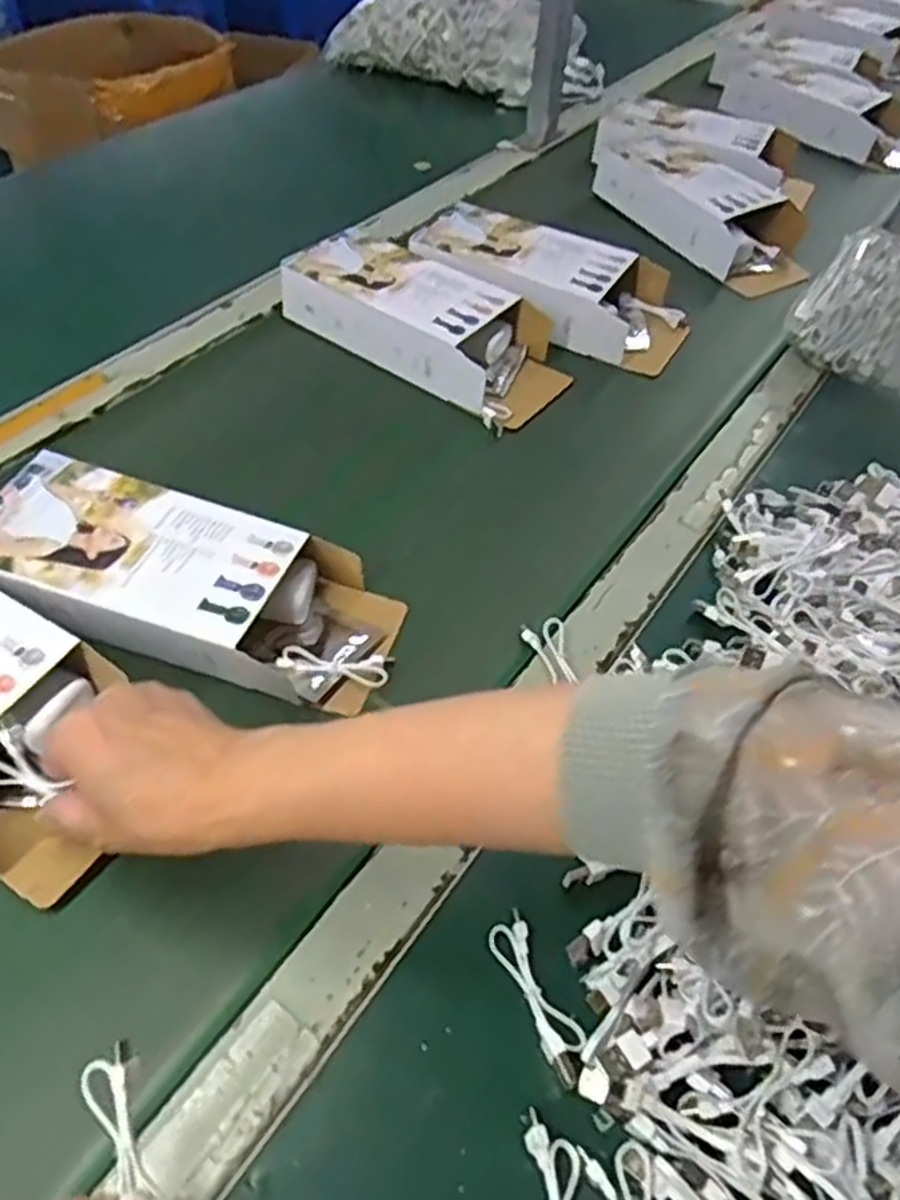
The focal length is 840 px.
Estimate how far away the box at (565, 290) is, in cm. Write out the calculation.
Edge pixels: (409, 239), (689, 332)
Actual span ~ 27.2 cm
Span in the image = sqrt((689 - 409)**2 + (332 - 239)**2) = 295 px
Distance from the camera = focal length * actual span / span in the image = 840 * 27.2 / 295 = 77.5 cm
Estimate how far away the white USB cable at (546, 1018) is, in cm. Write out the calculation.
Edge pixels: (495, 924), (578, 1083)
Actual span ~ 8.3 cm
Span in the image = sqrt((578 - 495)**2 + (1083 - 924)**2) = 179 px
Distance from the camera = focal length * actual span / span in the image = 840 * 8.3 / 179 = 38.9 cm
